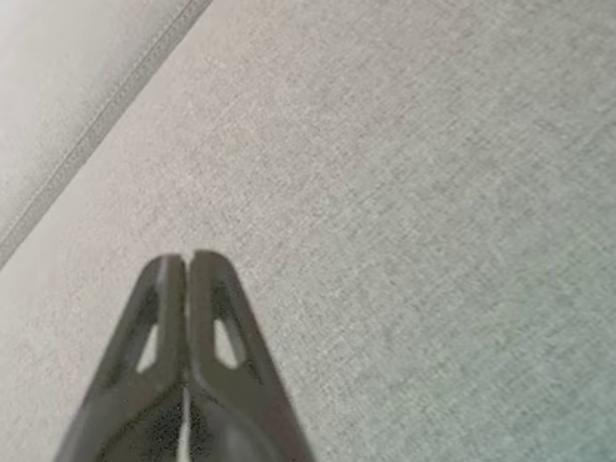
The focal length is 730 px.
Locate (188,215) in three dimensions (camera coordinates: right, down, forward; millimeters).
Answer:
(-47, -6, 286)

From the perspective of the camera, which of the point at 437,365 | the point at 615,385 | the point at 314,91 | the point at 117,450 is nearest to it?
the point at 117,450

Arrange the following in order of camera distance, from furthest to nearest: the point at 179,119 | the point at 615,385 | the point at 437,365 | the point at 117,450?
the point at 179,119
the point at 437,365
the point at 615,385
the point at 117,450

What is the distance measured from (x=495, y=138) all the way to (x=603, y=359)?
0.065 meters

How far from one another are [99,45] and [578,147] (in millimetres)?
554

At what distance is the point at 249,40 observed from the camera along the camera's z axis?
334 mm

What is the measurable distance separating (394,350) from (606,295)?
0.050 meters

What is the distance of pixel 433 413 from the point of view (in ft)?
0.576

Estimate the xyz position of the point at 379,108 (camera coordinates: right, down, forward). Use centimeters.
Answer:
(2.2, -3.8, 23.6)

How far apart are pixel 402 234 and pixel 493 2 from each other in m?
0.077

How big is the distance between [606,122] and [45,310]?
0.876 ft

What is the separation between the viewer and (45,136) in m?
0.659

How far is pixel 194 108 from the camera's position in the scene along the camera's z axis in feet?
1.104

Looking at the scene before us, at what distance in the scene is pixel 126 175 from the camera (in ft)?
1.179

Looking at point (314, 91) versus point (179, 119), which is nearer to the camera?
point (314, 91)

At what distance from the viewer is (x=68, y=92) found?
65.6 centimetres

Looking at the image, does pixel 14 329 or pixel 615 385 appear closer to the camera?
pixel 615 385

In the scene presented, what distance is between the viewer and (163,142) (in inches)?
13.48

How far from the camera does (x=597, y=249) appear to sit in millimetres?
168

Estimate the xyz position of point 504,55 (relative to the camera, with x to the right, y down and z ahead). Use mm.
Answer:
(52, -48, 210)

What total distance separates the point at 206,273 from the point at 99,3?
67.1cm

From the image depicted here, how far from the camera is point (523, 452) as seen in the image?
6.27 inches

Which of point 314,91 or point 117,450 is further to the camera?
point 314,91
